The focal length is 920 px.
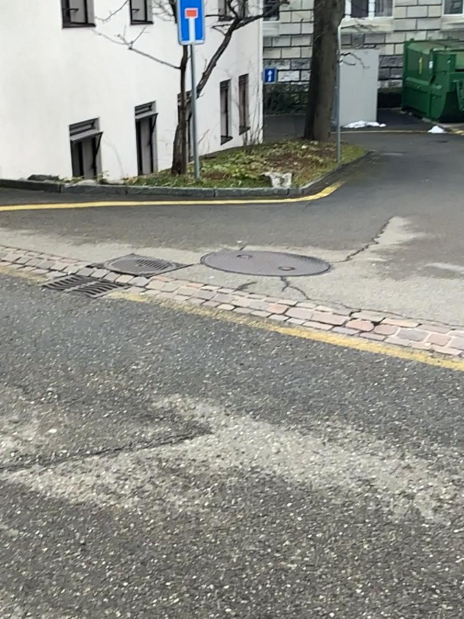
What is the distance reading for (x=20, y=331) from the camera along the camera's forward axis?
488cm

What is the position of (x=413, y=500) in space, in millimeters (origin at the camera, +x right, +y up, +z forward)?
(644, -681, 3307)

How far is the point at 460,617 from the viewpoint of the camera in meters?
2.68

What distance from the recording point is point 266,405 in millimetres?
4063

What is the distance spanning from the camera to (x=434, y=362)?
15.2 ft

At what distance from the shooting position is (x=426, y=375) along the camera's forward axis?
4469 millimetres

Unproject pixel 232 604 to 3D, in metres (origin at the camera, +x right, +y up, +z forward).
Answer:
(0.00, -0.86, 2.69)

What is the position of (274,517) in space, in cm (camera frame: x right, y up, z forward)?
(15, -72, 317)

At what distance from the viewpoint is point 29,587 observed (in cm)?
272

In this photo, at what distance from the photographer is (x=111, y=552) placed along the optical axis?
2.93m

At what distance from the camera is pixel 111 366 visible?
14.6ft

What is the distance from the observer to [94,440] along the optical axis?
12.1 ft
